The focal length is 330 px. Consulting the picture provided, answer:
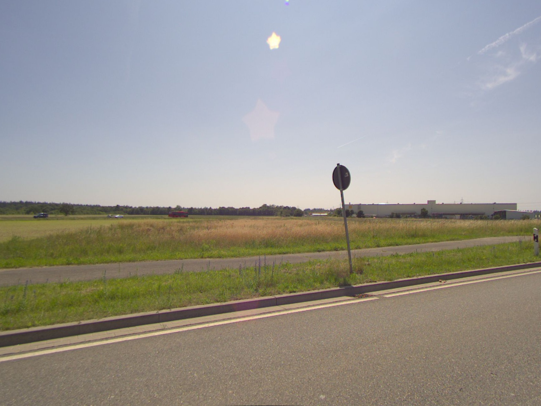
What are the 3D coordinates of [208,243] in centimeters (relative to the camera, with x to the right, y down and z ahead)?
(-261, 163, 1390)

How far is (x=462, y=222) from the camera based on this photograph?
28018 mm

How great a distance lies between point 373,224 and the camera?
75.7 feet

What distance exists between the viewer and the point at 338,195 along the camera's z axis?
8099mm

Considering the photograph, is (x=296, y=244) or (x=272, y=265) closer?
(x=272, y=265)

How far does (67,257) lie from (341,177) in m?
8.21

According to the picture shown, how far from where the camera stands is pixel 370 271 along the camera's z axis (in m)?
7.97

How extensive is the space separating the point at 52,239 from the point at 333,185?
1144 centimetres

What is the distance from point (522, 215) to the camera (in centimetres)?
3651

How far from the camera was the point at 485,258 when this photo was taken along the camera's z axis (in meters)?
10.3

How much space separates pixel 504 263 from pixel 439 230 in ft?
50.4

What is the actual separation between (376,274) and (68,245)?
10443 mm

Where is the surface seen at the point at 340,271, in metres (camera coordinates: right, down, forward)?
(1.70, 1.59, 8.08)

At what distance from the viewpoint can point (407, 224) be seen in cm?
2238

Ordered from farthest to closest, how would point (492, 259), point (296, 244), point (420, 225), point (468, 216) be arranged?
1. point (468, 216)
2. point (420, 225)
3. point (296, 244)
4. point (492, 259)

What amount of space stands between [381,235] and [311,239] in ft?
18.4

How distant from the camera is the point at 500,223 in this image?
30406 mm

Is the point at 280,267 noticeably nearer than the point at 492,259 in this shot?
Yes

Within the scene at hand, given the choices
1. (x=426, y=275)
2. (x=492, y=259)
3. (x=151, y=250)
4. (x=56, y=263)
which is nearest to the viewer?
(x=426, y=275)

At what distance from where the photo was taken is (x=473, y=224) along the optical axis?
30859 mm

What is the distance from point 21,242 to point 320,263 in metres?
10.3

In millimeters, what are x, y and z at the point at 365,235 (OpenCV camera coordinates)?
(5350, 1754, 18892)

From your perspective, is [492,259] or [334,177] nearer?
[334,177]
